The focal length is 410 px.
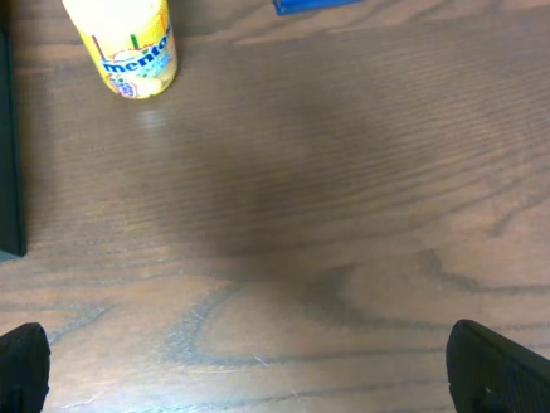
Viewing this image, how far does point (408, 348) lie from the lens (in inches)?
10.36

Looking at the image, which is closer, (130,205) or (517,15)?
(130,205)

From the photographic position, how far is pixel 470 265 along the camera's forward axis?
28.3 cm

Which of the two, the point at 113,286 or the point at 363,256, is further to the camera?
the point at 363,256

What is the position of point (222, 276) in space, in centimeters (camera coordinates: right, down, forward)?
(-3.5, 4.5, 26.3)

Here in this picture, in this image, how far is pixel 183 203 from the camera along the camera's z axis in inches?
10.76

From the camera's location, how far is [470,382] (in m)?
0.088

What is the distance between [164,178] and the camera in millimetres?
277

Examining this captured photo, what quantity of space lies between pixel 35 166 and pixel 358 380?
255 mm

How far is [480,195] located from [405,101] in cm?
8.6

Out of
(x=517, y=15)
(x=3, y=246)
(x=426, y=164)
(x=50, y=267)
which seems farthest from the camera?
(x=517, y=15)

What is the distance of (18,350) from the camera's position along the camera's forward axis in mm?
81

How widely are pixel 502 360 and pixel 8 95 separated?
32.4cm

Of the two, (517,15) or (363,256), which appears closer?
(363,256)

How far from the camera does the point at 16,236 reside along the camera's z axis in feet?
0.811

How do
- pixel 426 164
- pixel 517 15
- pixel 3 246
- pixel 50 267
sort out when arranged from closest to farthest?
pixel 3 246 < pixel 50 267 < pixel 426 164 < pixel 517 15

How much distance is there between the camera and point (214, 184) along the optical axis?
0.917 ft

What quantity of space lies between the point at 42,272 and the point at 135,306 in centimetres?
6.5

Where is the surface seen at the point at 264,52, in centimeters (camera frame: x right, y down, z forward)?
(-0.8, -11.8, 31.3)

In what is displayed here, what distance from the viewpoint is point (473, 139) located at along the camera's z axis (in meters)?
0.309

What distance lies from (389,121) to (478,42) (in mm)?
107

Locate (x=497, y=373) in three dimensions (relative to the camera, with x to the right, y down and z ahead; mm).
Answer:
(41, 31, 78)

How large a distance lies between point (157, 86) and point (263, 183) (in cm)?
10.1
